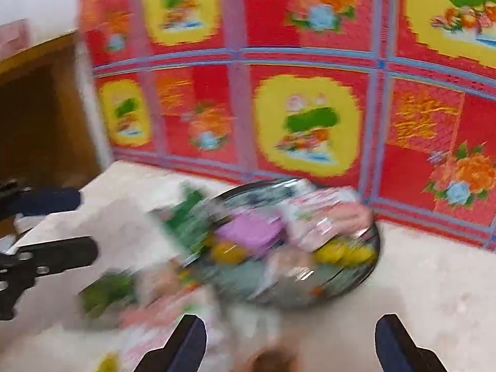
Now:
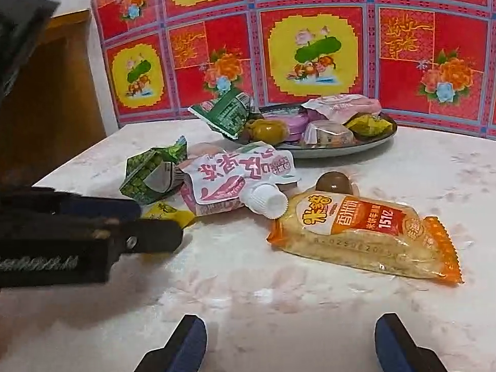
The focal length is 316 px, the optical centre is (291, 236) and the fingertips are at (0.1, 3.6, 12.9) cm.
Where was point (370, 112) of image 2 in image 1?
[352, 232]
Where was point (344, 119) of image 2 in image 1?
[317, 243]
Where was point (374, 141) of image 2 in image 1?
[348, 277]
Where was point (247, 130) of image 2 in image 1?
[206, 247]
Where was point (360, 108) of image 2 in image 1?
[340, 227]
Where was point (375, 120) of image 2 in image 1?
[353, 251]
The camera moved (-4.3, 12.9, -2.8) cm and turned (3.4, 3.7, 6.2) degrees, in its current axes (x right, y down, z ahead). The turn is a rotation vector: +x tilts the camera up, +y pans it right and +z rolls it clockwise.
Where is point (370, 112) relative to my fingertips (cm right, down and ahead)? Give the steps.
In image 1: (352, 232)
Lens distortion: too large to triangulate
Estimated depth ≈ 28.6 cm
Right of the camera ≈ 7.7 cm
Down from the camera ≈ -12.2 cm
From the fingertips = (right, down, depth) - fingertips = (7.7, -12.2, 28.6) - (0.1, 3.6, 12.9) = (7.6, -15.8, 15.7) cm
Would closing now pinch that exact spot? no
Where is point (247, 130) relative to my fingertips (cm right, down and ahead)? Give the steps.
In image 1: (206, 247)
Lens distortion: small
With the camera's turn undone = (206, 247) rotated by (-3.4, -3.7, -6.2) degrees = (186, 277)
Disparity in y = 277 - 130 = 147 px
Pixels from centre = 277 - 236 = 41 px
Depth = (focal length * move down - pixels from centre * move ahead) / disparity = (316 * 12.9 - 41 * (-2.8)) / 147 = (4076.4 - (-114.8)) / 147 = 4191.2 / 147 = 28.5 cm
Right of the camera ≈ -4.2 cm
Down from the camera ≈ -10.1 cm
From the fingertips = (right, down, depth) - fingertips = (-4.2, -10.1, 28.5) - (0.1, 3.6, 12.9) = (-4.3, -13.7, 15.6) cm
Would closing now pinch that exact spot? no
